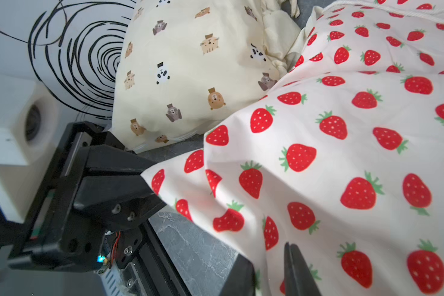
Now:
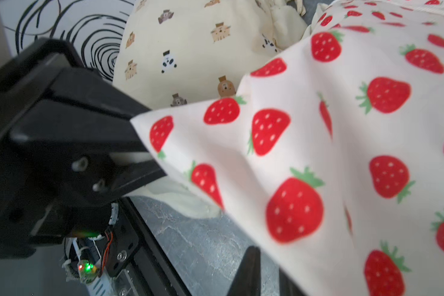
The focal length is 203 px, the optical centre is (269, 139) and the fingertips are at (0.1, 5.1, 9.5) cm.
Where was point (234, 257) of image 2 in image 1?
[225, 257]
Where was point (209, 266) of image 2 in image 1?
[203, 263]
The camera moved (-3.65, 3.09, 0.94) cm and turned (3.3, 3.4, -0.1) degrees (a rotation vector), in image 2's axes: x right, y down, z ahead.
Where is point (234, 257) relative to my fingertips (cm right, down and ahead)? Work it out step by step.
Match in image 1: (225, 257)
Lens distortion: small
Without the rotation = (225, 257) rotated by (-3.3, -3.4, 0.1) degrees = (210, 275)
Disparity in x = 210 - 234 = -24 px
Pixels from centre = 210 - 269 = -59 px
Depth = (focal length * move right - pixels from centre * move ahead) / disparity = (203 * (-3.65) - (-59) * 0.94) / (-24) = (-740.95 - (-55.46)) / (-24) = -685.49 / (-24) = 28.6 cm
Right of the camera ≈ -4.9 cm
Down from the camera ≈ 15.5 cm
From the fingertips = (right, down, depth) - fingertips = (-4.9, 15.5, 28.6) - (0.1, 5.1, 9.5) = (-5.0, 10.4, 19.1) cm
Would the fingertips close on that exact spot? no
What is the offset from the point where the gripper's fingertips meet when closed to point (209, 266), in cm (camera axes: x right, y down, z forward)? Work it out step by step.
Match in image 1: (203, 263)
Lens distortion: small
Without the rotation = (203, 263) rotated by (-3.3, -3.4, 0.1) degrees = (186, 283)
Disparity in x = 186 - 209 = -23 px
Pixels from centre = 186 - 269 = -83 px
Depth = (focal length * move right - pixels from centre * move ahead) / disparity = (203 * (-3.65) - (-83) * 0.94) / (-23) = (-740.95 - (-78.02)) / (-23) = -662.93 / (-23) = 28.8 cm
Right of the camera ≈ -8.6 cm
Down from the camera ≈ 16.8 cm
From the fingertips = (right, down, depth) - fingertips = (-8.6, 16.8, 28.8) - (0.1, 5.1, 9.5) = (-8.7, 11.7, 19.3) cm
Would the fingertips close on that exact spot? no
